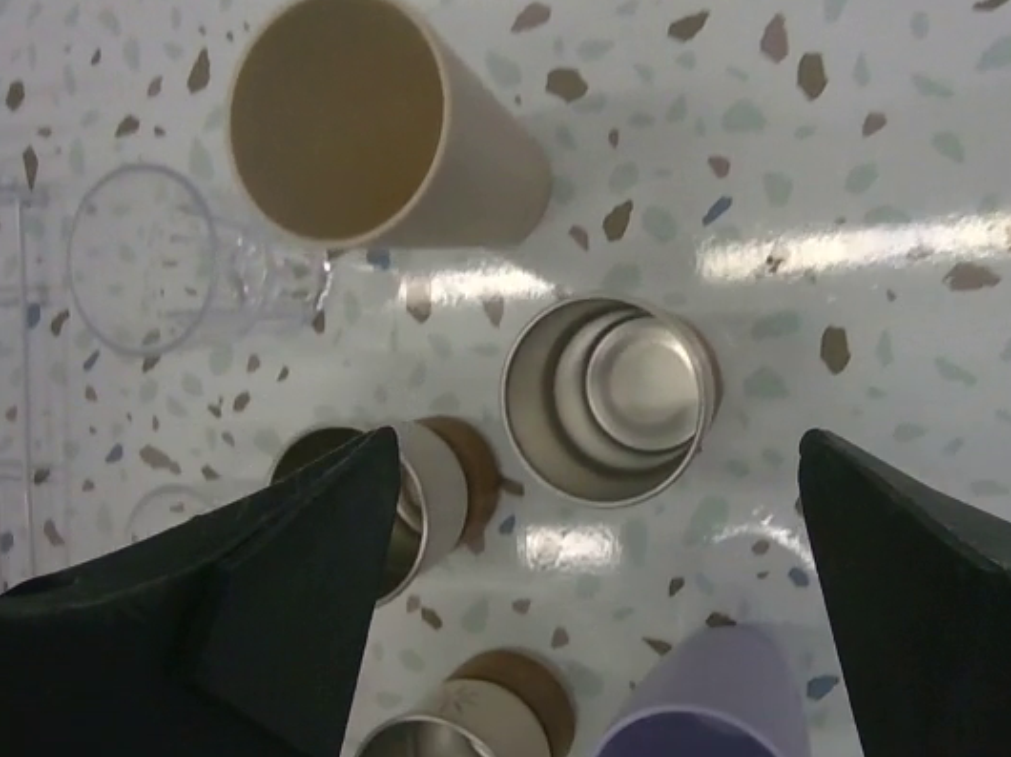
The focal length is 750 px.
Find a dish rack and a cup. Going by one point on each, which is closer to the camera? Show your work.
Dish rack: at (23, 336), depth ≈ 45.9 cm
Cup: at (367, 136), depth ≈ 31.1 cm
Compare the depths: 31.1 < 45.9
Closer: cup
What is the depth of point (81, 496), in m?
0.450
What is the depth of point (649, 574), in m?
0.352
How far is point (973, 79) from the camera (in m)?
0.306
